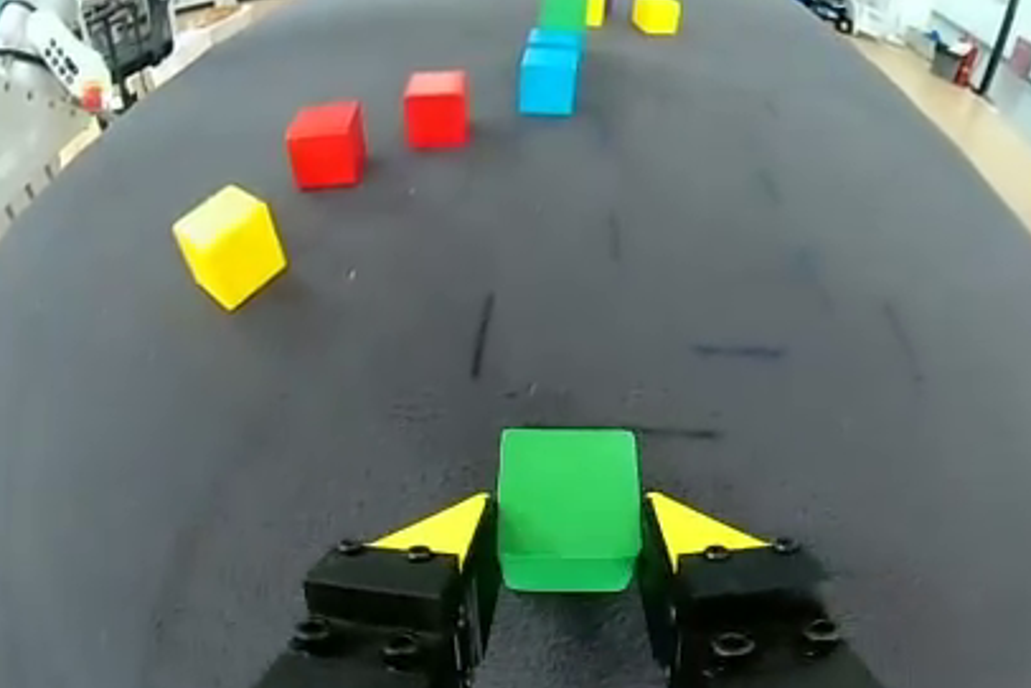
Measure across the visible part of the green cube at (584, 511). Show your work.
Real span ≈ 2.8 cm
Opposite edges: (498, 511), (641, 511)
Span in the image = 641 − 498 = 143 px
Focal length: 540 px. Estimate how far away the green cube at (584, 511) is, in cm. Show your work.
Distance from the camera = focal length × real span ÷ span in the image = 540 × 2.8 ÷ 143 = 10.6 cm
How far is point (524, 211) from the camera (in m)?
0.22
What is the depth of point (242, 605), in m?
0.10
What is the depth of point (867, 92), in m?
0.40
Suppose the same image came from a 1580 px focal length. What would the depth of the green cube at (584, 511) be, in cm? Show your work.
Distance from the camera = focal length × real span ÷ span in the image = 1580 × 2.8 ÷ 143 = 30.9 cm
